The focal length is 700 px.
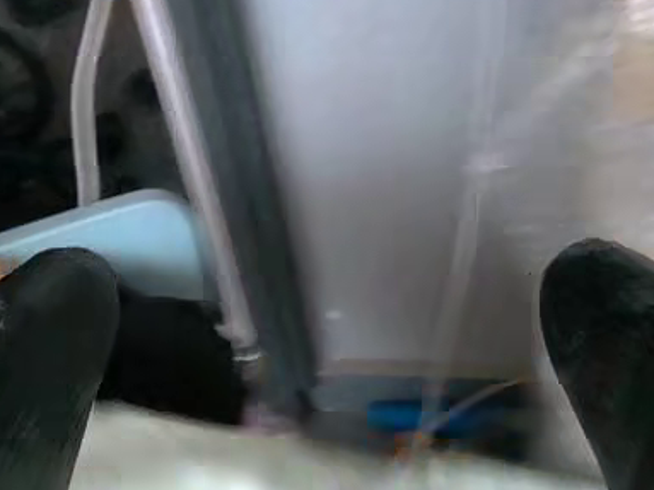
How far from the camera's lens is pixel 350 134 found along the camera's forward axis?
2.974 ft

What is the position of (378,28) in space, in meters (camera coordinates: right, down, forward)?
(0.061, -0.258, 0.830)

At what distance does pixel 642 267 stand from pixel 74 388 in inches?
2.90

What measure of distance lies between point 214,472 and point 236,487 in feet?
0.04

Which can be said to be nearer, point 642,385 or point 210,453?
point 642,385

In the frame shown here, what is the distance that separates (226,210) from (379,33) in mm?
304

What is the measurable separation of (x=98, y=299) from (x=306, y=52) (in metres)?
0.80

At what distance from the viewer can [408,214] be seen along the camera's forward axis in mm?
953

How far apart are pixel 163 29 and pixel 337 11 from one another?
0.678 ft

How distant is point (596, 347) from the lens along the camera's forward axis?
8.7 centimetres

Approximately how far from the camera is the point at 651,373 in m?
0.07

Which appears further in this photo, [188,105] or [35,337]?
[188,105]

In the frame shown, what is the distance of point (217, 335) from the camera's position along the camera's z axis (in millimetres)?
456

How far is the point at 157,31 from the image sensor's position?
2.633 feet

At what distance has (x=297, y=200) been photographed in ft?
3.19

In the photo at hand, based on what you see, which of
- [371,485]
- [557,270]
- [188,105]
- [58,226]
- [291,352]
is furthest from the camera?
[291,352]

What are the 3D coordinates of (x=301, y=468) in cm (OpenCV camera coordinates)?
(-1.3, 11.0, 33.8)

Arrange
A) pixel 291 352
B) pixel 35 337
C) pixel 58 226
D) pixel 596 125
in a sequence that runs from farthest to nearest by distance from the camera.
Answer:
1. pixel 291 352
2. pixel 58 226
3. pixel 596 125
4. pixel 35 337

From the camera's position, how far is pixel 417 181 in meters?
0.93

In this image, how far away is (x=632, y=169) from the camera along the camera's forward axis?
24.6cm

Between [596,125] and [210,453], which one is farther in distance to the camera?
[210,453]

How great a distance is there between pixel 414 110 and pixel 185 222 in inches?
17.18

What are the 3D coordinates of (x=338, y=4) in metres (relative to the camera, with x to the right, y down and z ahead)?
(0.014, -0.284, 0.819)
